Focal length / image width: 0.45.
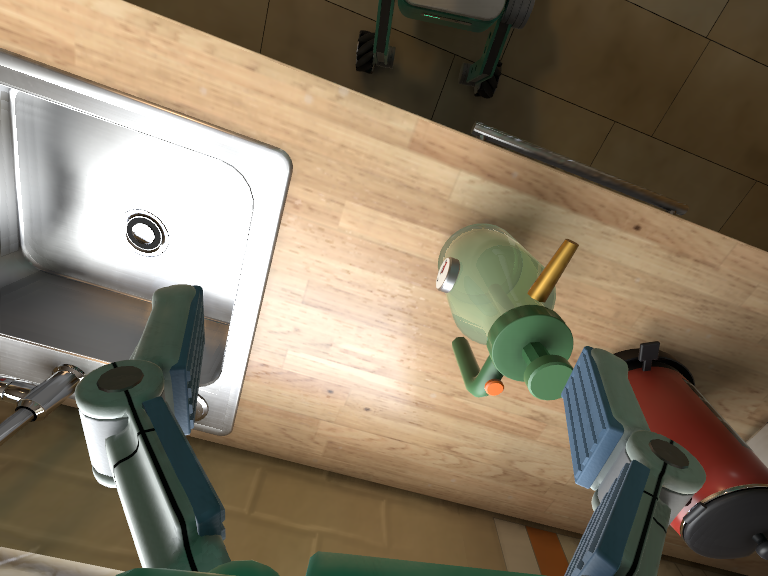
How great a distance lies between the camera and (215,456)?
637 mm

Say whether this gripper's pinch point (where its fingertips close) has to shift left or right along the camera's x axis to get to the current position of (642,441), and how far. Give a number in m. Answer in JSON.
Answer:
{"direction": "right", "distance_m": 0.057}

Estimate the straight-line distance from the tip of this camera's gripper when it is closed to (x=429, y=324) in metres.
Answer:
0.428

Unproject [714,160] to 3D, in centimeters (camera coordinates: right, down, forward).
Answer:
(118.3, -45.6, 129.7)

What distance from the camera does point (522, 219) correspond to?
478mm

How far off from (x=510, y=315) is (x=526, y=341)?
0.025 m

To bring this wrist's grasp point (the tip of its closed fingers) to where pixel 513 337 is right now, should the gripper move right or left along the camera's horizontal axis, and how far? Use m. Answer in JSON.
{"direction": "right", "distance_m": 0.104}

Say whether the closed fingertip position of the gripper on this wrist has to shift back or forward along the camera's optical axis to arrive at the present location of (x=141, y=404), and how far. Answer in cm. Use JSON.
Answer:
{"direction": "back", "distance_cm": 5.4}

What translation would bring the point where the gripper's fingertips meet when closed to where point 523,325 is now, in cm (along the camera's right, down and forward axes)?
(11.0, 1.1, 17.1)

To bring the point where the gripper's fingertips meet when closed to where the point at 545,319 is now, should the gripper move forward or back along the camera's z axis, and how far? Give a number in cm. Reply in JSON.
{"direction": "forward", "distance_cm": 16.8}

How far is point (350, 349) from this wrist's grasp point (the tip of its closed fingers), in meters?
0.453

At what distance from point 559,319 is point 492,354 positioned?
0.061m

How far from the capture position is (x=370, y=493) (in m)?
0.675

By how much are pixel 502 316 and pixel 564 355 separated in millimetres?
62

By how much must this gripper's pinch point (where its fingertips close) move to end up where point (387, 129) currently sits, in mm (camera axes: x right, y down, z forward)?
(1, -210, 310)

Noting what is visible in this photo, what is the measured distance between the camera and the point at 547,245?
49.3 cm

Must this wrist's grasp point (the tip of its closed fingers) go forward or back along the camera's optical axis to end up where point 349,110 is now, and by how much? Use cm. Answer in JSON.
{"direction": "forward", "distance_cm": 30.2}

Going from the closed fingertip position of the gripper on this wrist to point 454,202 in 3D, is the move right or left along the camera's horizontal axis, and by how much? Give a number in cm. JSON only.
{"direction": "right", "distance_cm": 8.8}

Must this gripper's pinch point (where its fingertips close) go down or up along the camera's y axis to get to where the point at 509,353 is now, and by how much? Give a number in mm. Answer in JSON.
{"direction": "down", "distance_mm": 36}

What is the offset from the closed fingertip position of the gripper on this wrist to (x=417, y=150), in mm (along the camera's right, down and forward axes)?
(38, -188, 319)
